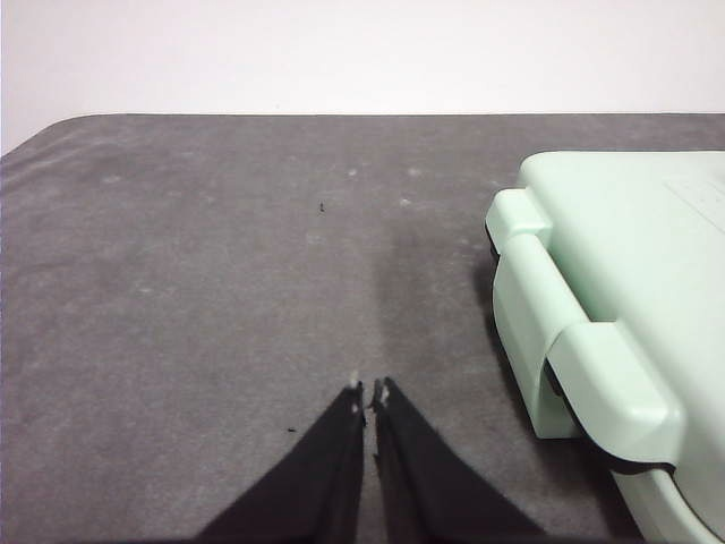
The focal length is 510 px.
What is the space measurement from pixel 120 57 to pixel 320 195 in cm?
36.7

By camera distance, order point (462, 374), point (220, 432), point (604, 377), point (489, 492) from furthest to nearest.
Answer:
point (462, 374), point (220, 432), point (604, 377), point (489, 492)

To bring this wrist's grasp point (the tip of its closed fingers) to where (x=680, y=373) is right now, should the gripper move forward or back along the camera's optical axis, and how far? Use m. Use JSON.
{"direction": "forward", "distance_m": 0.050}

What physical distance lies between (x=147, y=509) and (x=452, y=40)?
24.19 inches

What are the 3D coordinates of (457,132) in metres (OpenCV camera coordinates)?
(0.106, -0.174, 0.637)

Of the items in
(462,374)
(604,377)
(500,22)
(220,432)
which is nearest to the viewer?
(604,377)

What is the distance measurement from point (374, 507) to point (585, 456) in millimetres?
103

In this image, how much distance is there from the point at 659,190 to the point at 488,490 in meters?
0.263

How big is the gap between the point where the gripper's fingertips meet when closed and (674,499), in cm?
11.6

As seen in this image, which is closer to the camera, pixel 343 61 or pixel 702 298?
pixel 702 298

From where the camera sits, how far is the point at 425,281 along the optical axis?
366mm

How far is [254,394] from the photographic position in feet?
0.905

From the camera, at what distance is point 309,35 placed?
2.101ft

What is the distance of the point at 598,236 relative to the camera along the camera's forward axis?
0.809 ft

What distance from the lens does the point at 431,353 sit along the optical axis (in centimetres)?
30.3

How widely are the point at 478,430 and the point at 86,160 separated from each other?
0.501 meters

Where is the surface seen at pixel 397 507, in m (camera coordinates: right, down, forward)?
(0.005, 0.044, 0.096)

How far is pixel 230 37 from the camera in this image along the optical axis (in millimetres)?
637

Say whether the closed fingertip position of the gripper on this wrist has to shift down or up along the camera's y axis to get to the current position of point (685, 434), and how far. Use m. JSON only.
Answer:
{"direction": "down", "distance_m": 0.022}

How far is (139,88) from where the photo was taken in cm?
66.7

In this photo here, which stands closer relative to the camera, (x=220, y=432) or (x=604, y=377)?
(x=604, y=377)

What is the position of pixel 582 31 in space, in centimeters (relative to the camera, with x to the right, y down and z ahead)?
(26.6, -30.4, 65.0)

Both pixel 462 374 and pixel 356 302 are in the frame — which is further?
pixel 356 302

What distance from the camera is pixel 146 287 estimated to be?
35.6 centimetres

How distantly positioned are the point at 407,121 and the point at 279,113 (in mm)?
172

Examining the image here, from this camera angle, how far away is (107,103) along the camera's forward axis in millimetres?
675

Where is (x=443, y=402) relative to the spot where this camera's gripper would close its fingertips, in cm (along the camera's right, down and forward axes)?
(3.7, 3.9, 14.9)
